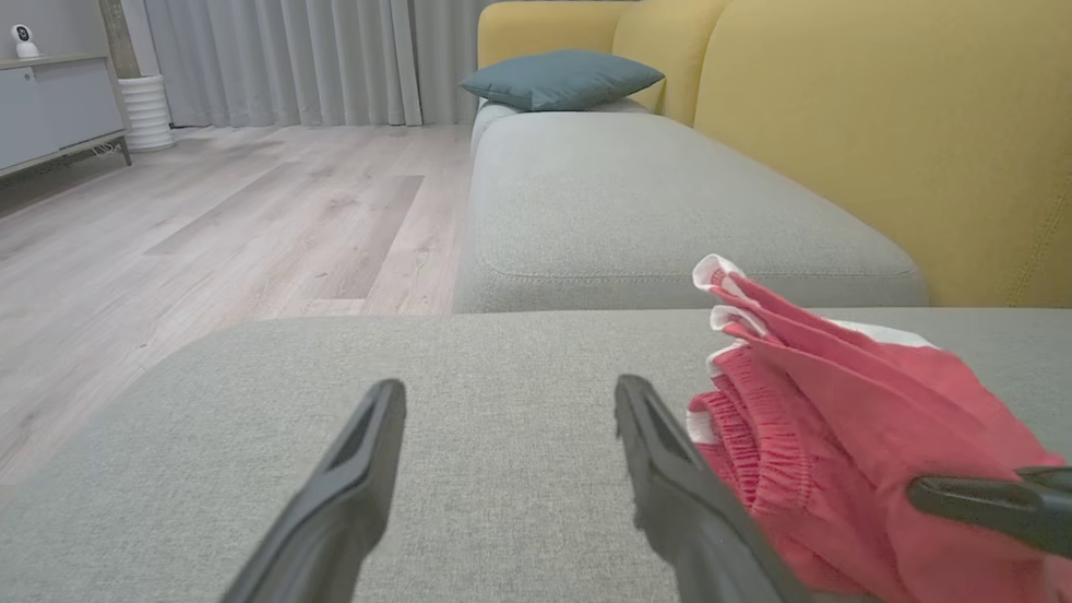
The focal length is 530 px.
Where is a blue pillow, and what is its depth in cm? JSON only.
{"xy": [561, 79], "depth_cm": 154.8}
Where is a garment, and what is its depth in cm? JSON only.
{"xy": [856, 423], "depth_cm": 17.6}
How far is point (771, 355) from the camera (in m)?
0.198
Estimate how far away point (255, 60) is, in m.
3.306
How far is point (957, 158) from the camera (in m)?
0.614
